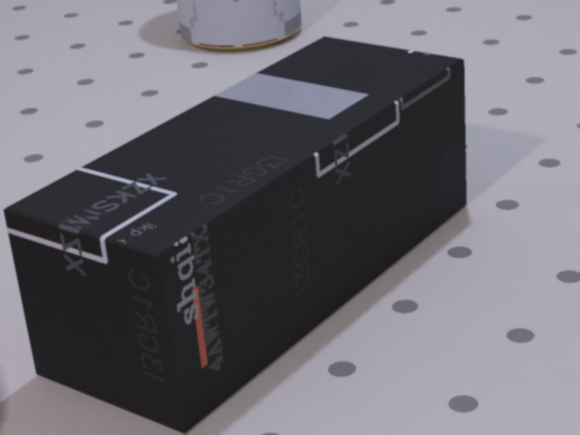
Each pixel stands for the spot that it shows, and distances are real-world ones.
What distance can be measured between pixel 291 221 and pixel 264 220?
1.6 centimetres

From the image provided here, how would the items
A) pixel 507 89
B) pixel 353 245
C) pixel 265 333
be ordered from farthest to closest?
pixel 507 89
pixel 353 245
pixel 265 333

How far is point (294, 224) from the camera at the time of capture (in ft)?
1.458

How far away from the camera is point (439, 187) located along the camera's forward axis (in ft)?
1.724

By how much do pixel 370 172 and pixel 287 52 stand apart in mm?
279

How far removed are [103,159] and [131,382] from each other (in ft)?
0.273

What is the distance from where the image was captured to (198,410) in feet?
1.381

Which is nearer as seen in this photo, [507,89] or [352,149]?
[352,149]

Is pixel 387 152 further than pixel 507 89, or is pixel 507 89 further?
pixel 507 89

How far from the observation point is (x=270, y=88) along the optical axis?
0.506 metres

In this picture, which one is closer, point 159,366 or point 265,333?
point 159,366

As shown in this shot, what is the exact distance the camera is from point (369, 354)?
17.81 inches

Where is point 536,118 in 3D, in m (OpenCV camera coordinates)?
(0.121, -0.049, 0.629)

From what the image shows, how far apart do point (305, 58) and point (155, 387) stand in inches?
6.95

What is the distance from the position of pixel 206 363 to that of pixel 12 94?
1.128 feet

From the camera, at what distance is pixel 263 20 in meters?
0.740

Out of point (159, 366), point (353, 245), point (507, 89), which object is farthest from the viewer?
point (507, 89)

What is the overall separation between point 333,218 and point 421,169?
0.063 m

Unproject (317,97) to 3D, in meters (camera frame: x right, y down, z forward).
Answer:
(0.011, -0.046, 0.493)

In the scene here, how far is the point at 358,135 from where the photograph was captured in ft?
1.528

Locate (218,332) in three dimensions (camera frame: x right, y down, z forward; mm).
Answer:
(-23, 38, 421)

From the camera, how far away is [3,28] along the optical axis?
827 millimetres

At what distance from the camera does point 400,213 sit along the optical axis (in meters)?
0.503
